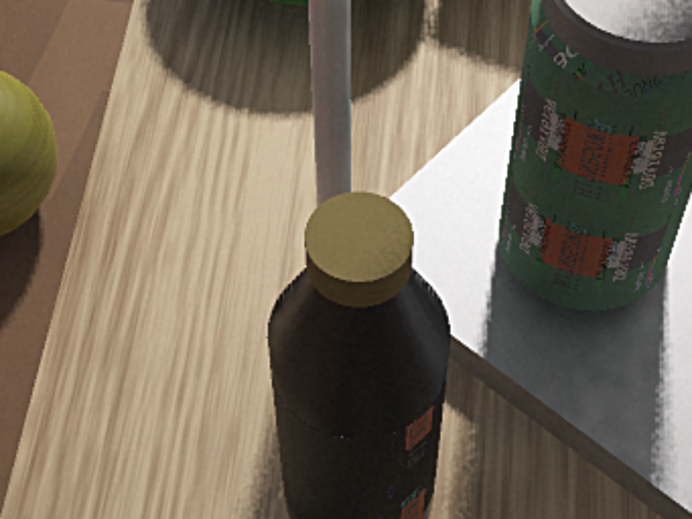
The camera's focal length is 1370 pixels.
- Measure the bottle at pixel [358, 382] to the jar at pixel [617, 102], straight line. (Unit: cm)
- ~12.3cm
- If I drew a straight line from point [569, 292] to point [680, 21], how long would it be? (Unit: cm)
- ~13.9cm
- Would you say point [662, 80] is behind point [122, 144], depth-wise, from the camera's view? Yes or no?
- no
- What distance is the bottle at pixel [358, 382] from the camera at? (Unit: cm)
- ~39.6cm
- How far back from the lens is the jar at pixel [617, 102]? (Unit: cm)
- ~42.8cm
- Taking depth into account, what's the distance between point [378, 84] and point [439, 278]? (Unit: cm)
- ~12.1cm
